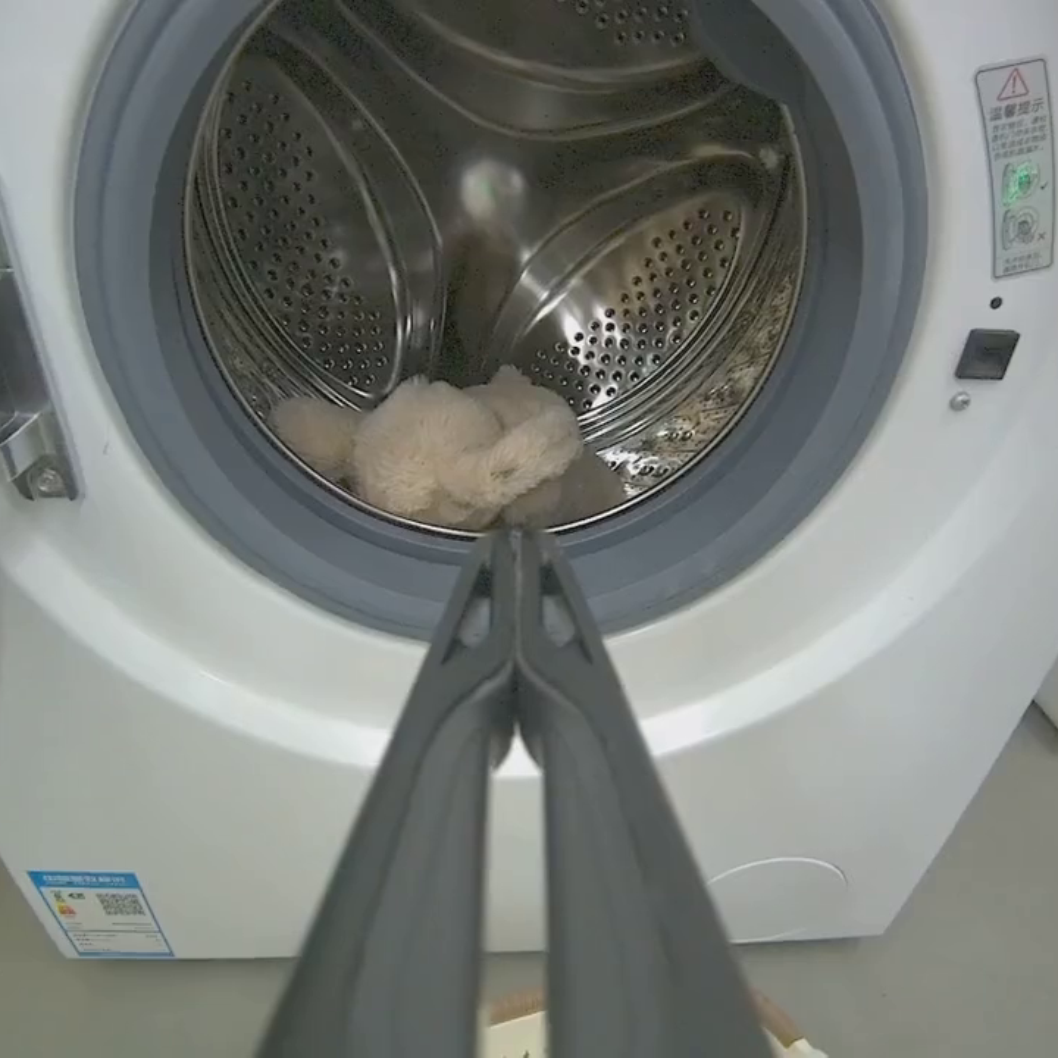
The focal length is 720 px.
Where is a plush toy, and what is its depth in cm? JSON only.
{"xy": [460, 457], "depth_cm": 43.6}
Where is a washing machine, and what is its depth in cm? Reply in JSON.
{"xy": [24, 229], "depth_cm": 26.6}
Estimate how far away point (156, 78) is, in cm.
24.0
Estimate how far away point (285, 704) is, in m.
0.395
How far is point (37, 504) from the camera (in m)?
0.325
